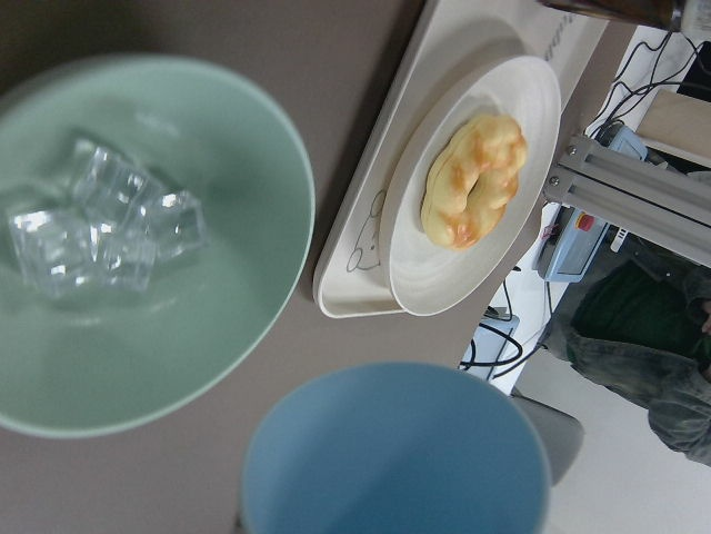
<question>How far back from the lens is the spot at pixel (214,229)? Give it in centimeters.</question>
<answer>Approx. 23.0 centimeters.</answer>
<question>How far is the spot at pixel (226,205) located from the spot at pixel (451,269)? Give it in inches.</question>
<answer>Approx. 9.9 inches.</answer>
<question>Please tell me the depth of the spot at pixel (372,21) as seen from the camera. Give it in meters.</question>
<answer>Approx. 0.242 meters.</answer>
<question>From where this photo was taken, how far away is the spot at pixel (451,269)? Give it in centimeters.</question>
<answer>Approx. 43.5 centimeters.</answer>
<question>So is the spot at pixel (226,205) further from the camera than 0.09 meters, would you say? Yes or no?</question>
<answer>Yes.</answer>
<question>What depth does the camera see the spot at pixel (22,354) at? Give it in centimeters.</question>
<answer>Approx. 17.4 centimeters.</answer>
